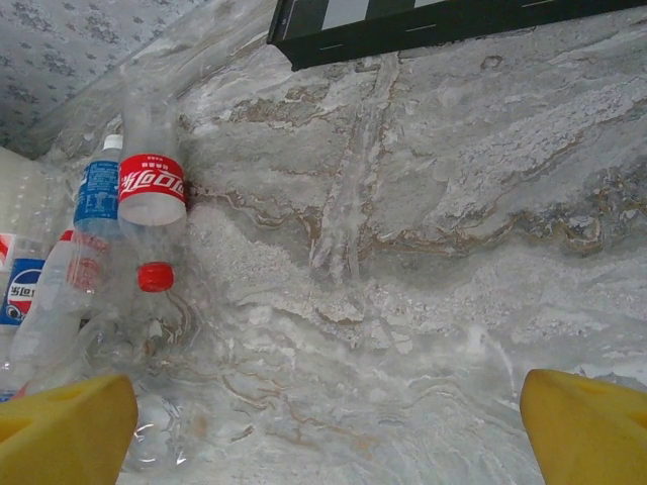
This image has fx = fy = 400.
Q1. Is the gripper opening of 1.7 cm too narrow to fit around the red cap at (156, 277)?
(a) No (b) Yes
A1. (b)

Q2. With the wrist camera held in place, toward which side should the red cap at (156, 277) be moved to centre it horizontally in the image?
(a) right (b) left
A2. (a)

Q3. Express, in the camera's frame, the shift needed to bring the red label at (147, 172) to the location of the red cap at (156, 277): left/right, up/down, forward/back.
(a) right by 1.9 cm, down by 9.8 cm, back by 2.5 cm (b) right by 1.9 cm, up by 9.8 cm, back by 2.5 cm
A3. (a)

